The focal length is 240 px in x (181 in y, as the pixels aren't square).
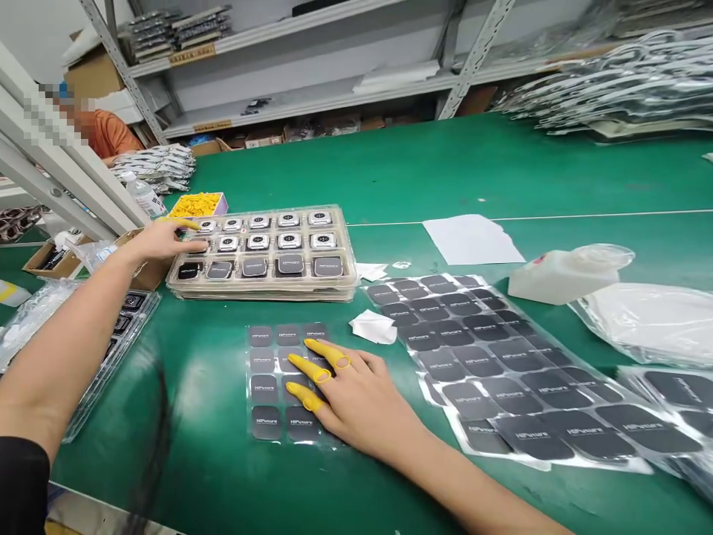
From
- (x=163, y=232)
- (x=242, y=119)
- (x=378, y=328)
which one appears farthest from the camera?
(x=242, y=119)

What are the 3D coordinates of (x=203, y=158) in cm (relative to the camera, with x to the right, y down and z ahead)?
(-69.1, -73.7, 101.3)

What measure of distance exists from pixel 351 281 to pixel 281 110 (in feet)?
5.775

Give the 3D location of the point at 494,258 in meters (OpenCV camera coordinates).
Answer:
(0.193, -0.019, 0.534)

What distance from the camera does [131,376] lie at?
0.262m

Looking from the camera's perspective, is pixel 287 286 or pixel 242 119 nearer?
pixel 287 286

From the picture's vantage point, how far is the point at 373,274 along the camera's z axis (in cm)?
47.3

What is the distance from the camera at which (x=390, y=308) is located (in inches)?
16.97

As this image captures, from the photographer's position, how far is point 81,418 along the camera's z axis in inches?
7.49

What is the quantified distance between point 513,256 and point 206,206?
56.4cm

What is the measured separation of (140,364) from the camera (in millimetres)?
282

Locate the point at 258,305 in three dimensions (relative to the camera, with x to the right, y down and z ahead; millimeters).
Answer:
(-152, 87, 386)

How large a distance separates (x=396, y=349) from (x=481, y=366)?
9.0 cm

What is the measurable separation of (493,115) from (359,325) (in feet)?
3.234

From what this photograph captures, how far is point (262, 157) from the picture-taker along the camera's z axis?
0.907m

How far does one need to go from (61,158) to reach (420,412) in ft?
2.393

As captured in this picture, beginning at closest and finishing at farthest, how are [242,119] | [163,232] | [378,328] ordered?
[163,232], [378,328], [242,119]

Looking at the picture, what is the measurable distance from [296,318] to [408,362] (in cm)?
15.8

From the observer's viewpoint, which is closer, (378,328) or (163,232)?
(163,232)

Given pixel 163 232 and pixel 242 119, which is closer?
pixel 163 232

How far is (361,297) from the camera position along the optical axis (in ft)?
1.434

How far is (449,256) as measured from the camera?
1.737 feet

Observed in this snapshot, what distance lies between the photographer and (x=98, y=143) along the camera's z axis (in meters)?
0.658
